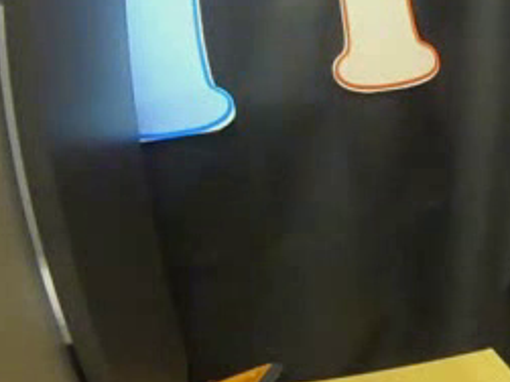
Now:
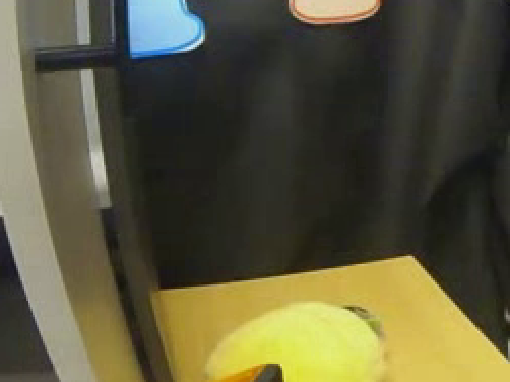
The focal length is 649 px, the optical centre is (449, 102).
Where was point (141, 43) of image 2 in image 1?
[157, 124]
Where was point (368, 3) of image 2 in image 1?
[426, 64]
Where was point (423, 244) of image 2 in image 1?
[505, 336]
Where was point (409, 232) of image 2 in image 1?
[488, 323]
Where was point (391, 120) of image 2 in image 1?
[462, 194]
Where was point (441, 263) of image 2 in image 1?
out of view
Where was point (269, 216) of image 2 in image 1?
[326, 310]
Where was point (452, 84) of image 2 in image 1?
out of view
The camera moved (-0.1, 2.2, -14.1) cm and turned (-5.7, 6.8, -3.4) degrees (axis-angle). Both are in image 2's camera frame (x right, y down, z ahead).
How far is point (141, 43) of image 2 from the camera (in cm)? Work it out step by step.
Match in image 1: (157, 124)
Lens distortion: too large to triangulate
Depth by eye ≈ 80.4 cm
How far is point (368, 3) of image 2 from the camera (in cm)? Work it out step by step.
Match in image 1: (426, 64)
Lens distortion: too large to triangulate
Depth by eye ≈ 104.1 cm
